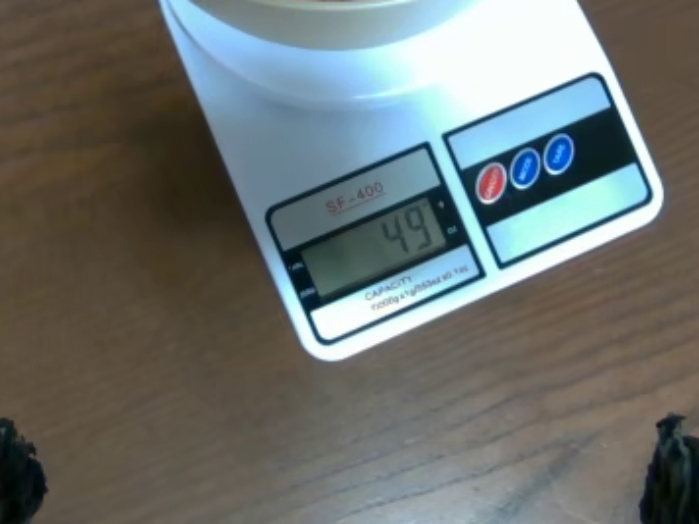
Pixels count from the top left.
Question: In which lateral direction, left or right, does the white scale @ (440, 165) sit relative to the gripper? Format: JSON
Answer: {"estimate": "right"}

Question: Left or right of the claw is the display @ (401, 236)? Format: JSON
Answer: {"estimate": "right"}

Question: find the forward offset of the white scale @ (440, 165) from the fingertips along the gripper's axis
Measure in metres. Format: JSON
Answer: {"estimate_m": 0.161}

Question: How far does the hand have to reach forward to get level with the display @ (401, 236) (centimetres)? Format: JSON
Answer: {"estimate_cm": 14.7}

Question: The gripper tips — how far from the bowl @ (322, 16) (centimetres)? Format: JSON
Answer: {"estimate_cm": 12.0}

